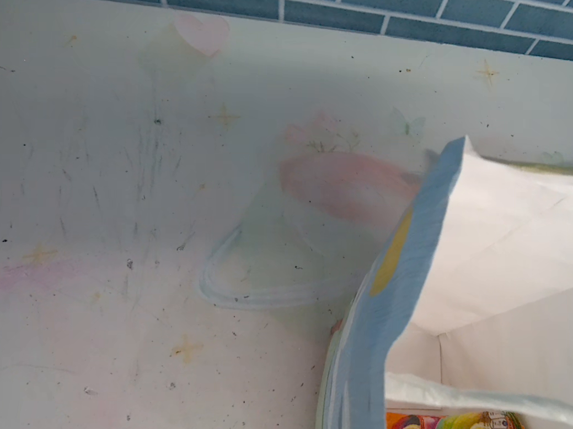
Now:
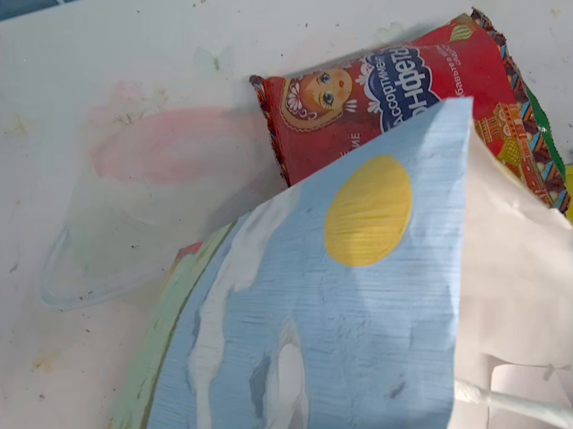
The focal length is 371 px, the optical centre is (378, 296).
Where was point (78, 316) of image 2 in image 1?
[229, 317]
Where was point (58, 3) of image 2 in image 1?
[278, 18]
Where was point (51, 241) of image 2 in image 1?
[223, 234]
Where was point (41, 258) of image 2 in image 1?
[209, 247]
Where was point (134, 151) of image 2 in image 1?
[319, 179]
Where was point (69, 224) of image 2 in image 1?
[243, 224]
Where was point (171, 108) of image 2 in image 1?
[359, 152]
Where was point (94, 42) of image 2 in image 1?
[308, 67]
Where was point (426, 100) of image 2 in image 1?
out of view
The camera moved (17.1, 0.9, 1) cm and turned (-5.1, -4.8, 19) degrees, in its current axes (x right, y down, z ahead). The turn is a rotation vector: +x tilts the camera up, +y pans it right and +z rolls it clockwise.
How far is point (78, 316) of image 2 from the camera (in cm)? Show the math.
Match in image 1: (229, 317)
Lens distortion: small
Corrected for the turn = (229, 317) rotated by (5.1, 4.8, -19) degrees = (273, 325)
Parallax in x = 273 - 78 = 195 px
Pixels from centre = 273 - 378 = -105 px
Depth = (focal length * move right - pixels from centre * move ahead) / parallax = (371 * 17.1 - (-105) * 1) / 195 = (6344.1 - (-105)) / 195 = 6449.1 / 195 = 33.1 cm
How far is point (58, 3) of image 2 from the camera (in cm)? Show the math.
Match in image 1: (278, 18)
Lens distortion: small, but non-square pixels can throw off triangulation
Depth by eye ≈ 39.6 cm
